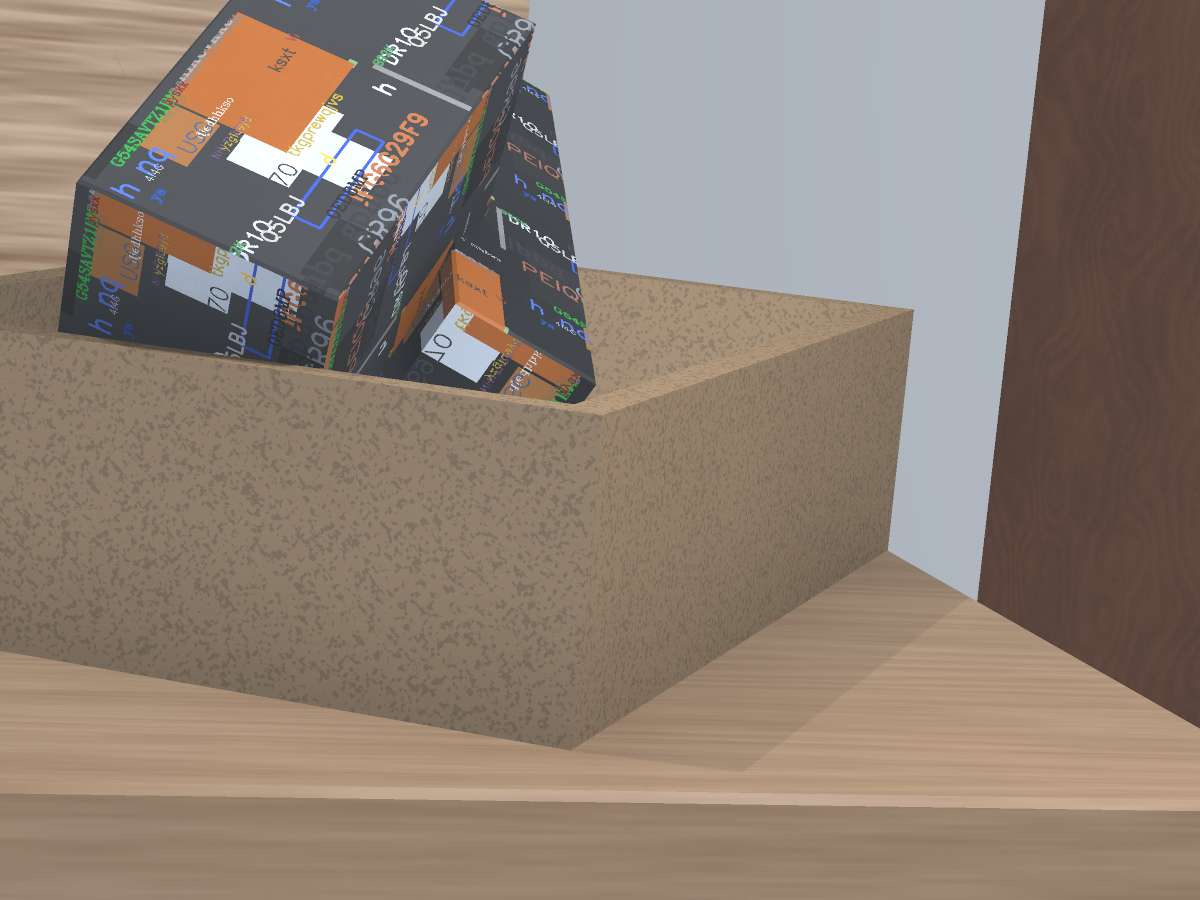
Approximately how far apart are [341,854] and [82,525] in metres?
0.122

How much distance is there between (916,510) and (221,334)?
4.171m

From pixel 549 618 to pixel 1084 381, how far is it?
2.322ft

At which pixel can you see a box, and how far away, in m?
(297,180), 0.735 m

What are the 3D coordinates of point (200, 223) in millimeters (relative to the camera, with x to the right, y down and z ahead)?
(-90, -51, 719)

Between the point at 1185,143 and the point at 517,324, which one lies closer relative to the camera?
the point at 517,324

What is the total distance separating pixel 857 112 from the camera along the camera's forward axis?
489.3cm

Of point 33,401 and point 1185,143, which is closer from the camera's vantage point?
point 33,401

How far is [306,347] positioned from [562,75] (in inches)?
180.48

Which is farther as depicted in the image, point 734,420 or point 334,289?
point 734,420

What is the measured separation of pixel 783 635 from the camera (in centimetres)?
84.5

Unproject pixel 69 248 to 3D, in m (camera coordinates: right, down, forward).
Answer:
(-0.122, -0.046, 0.736)

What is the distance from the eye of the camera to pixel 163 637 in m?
0.732

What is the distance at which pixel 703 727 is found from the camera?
0.735m

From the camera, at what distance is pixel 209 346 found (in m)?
0.739

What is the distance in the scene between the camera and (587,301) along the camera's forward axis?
3.268ft

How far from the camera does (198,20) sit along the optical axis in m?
1.432

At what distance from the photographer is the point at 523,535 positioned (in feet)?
2.298
